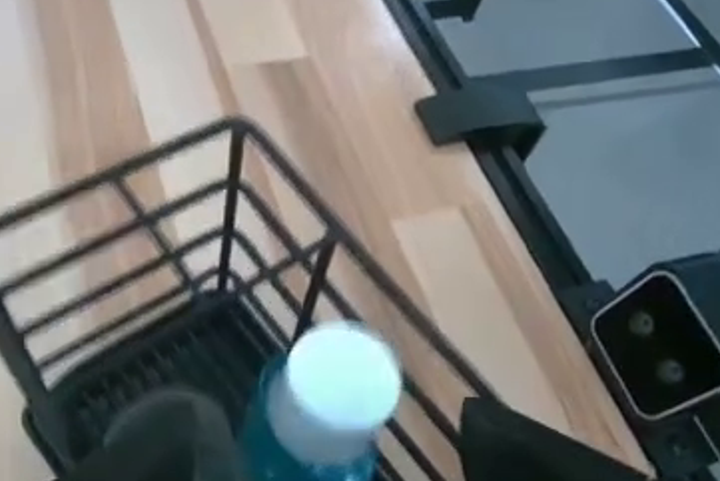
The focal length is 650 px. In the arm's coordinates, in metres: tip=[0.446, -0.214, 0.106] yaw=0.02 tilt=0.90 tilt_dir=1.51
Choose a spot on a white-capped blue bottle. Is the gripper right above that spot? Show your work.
White-capped blue bottle: at (326, 400)
Where the gripper would land: (315, 452)
Offset right in the image ≈ 0.001 m
Offset up in the image ≈ 0.008 m
Image right, in the arm's axes = (cos(yaw), sin(yaw)) = (cos(0.02), sin(0.02)) = (1.000, 0.020)
Image up, in the arm's axes = (-sin(yaw), cos(yaw)) = (-0.020, 1.000)
Move = offset right × image right + offset up × image up = 0.001 × (1.000, 0.020) + 0.008 × (-0.020, 1.000) = (0.001, 0.008) m
Target = tip + move = (0.446, -0.214) + (0.001, 0.008) = (0.447, -0.206) m
Distance to move = √(0.001² + 0.008²) = 0.008 m
Lined up (within 0.02 m)? 0.008 < 0.02, so yes
